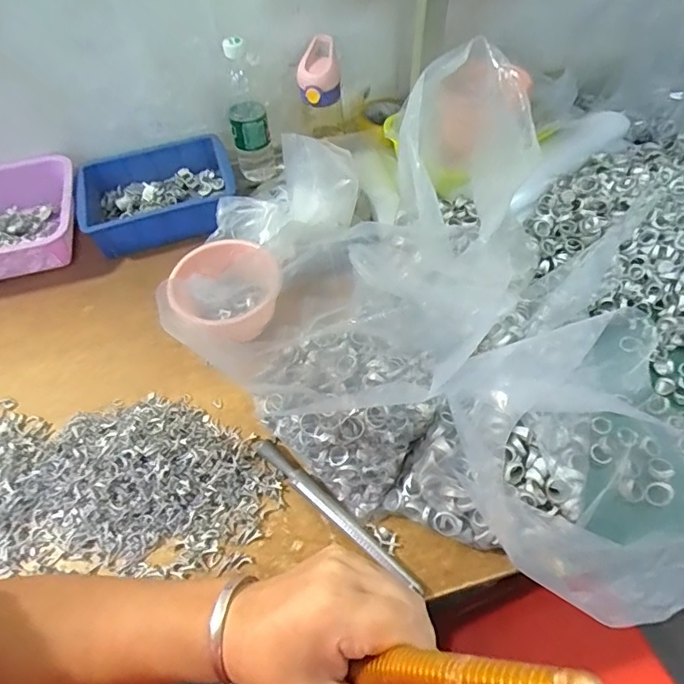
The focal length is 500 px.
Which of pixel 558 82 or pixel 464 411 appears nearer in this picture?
pixel 464 411

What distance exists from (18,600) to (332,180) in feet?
1.96

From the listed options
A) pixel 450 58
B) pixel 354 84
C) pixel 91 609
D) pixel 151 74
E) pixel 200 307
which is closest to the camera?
pixel 91 609

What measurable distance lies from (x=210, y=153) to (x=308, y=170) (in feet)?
0.97

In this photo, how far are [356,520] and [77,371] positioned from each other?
48.0cm

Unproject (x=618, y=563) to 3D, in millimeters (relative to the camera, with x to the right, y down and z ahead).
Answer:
(286, 229, 516)

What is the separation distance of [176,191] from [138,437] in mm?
480

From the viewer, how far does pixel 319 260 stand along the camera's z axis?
735 millimetres

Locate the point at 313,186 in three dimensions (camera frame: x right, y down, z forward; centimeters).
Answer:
(-4.2, -22.3, 71.7)

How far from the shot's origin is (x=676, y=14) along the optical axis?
810mm

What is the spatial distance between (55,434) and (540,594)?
730mm

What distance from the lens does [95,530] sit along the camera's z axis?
0.58 meters

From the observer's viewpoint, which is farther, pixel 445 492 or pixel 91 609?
pixel 445 492

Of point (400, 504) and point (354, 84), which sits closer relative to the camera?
point (400, 504)

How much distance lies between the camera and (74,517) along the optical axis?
23.44 inches

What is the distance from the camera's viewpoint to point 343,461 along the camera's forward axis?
1.795 ft

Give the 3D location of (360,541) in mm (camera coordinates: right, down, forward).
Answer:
(20, 217, 542)

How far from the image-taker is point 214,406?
676 millimetres

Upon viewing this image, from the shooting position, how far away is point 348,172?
2.238ft

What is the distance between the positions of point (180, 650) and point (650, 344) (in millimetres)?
652

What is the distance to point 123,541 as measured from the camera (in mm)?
572

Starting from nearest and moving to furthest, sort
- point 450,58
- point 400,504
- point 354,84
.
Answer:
point 450,58 → point 400,504 → point 354,84

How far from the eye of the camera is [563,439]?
57.1cm
